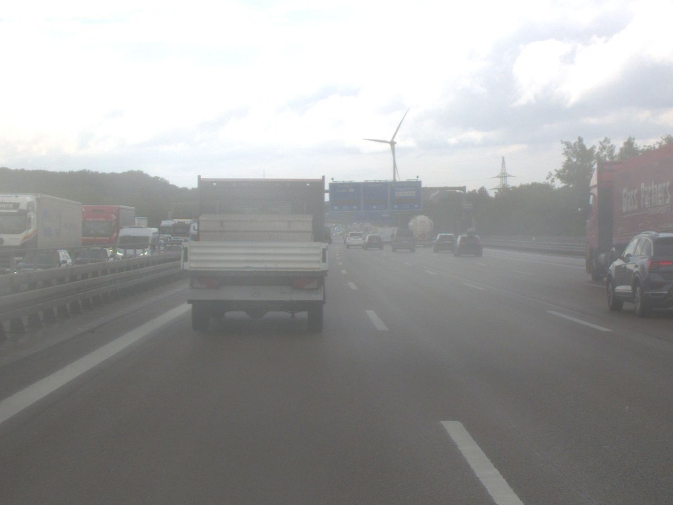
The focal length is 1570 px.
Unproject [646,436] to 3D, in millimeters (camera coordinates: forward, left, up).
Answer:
(11279, -2222, -1308)

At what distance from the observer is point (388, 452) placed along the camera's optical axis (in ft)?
34.6

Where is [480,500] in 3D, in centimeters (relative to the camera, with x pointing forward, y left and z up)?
(865, -80, -136)

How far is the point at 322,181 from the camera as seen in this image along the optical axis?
2342cm

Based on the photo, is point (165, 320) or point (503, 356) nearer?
point (503, 356)

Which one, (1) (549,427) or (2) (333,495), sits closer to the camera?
(2) (333,495)

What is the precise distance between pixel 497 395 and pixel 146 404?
10.8 ft

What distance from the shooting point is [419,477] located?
9439 millimetres

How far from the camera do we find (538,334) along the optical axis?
22.4 metres

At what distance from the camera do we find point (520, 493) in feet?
29.3

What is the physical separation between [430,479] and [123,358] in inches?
362

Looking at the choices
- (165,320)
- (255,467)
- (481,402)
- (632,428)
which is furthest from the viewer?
(165,320)

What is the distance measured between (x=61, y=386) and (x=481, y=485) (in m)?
6.38

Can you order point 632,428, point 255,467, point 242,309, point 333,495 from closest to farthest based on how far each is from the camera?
point 333,495 → point 255,467 → point 632,428 → point 242,309

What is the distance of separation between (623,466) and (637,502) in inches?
49.0

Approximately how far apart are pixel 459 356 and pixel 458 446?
774 cm

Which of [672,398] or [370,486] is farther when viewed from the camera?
[672,398]

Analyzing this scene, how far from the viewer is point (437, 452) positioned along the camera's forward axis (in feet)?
34.3

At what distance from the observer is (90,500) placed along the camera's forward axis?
335 inches

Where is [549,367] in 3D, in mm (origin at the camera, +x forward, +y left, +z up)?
(17061, -2321, -1243)

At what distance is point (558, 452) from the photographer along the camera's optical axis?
34.3 ft

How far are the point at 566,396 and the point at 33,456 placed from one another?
5.85 meters

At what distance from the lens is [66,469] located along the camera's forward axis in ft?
32.0
